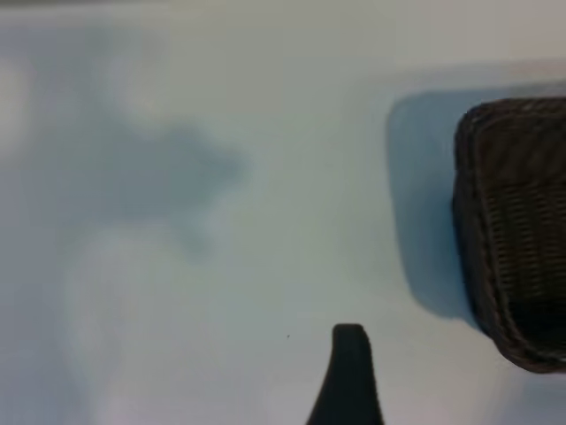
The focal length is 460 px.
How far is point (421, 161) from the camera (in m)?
0.437
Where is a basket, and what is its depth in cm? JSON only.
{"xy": [509, 188], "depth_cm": 43.0}
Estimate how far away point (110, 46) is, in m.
0.426
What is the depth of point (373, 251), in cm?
41.7
